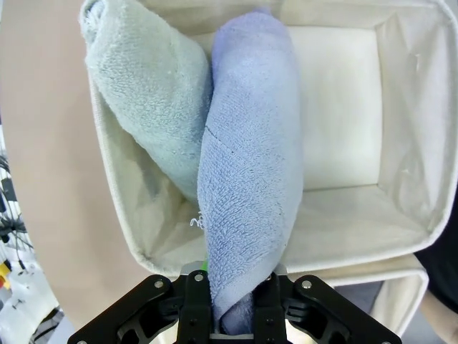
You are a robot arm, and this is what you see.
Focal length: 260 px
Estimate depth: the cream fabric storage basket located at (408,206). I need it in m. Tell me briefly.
Depth: 0.229 meters.

